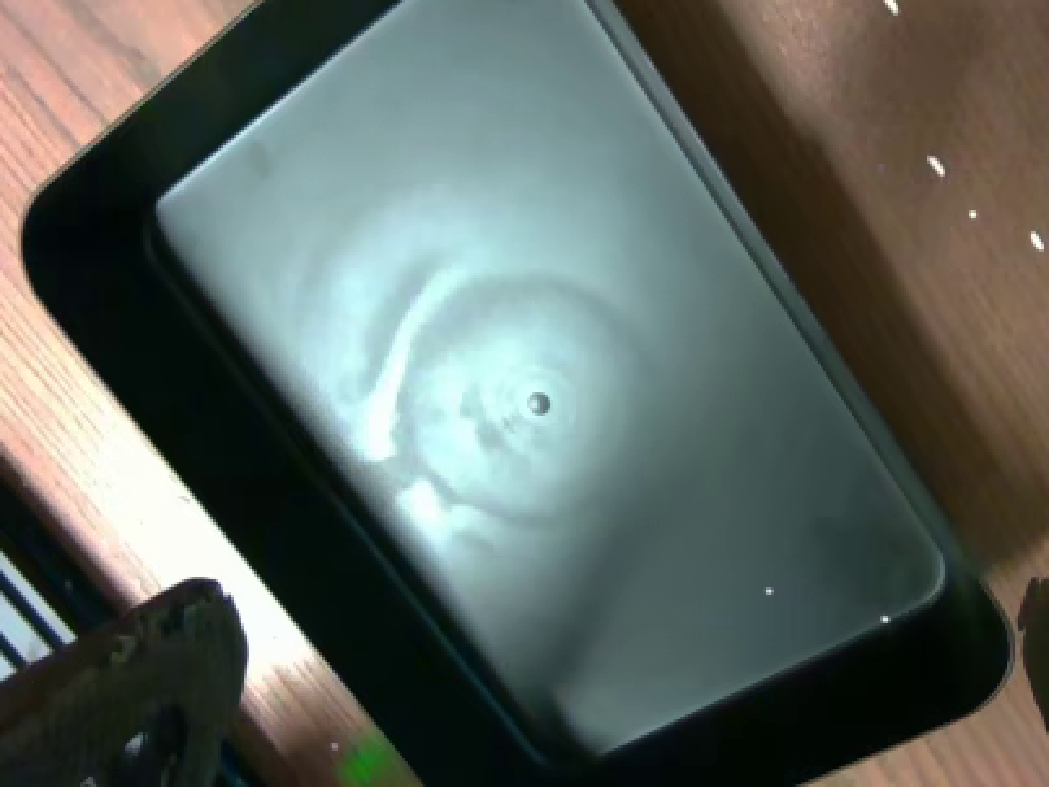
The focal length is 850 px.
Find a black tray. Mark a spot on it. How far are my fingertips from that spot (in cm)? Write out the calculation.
Where the fingertips would meet: at (615, 618), depth: about 9.5 cm
Black tray: at (406, 276), depth: about 27.1 cm
Ahead = object depth - fingertip depth = 27.1 - 9.5 = 17.6 cm
Right of the fingertips: about -6.9 cm
Down from the fingertips: about -4.8 cm
Straight-line distance = sqrt(ahead^2 + right^2 + down^2) = sqrt(17.6^2 + (-6.9)^2 + (-4.8)^2) = 19.5 cm
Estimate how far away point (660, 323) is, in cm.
26.2
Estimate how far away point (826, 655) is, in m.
0.28
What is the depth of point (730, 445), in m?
0.27
